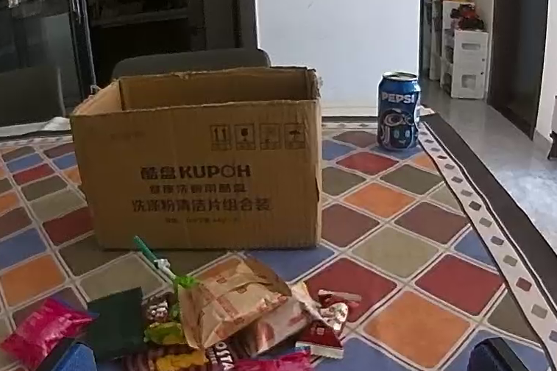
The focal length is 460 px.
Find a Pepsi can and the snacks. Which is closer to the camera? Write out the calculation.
Pepsi can: at (398, 110), depth ≈ 62.4 cm
Snacks: at (200, 331), depth ≈ 30.7 cm
Compare the depths: 30.7 < 62.4
Answer: snacks
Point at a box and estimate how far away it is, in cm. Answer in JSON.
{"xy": [200, 161], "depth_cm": 39.4}
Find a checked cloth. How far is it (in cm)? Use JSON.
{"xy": [422, 280], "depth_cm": 39.0}
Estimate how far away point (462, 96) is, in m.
3.55
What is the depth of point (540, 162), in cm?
238.3
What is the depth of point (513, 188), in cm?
209.8
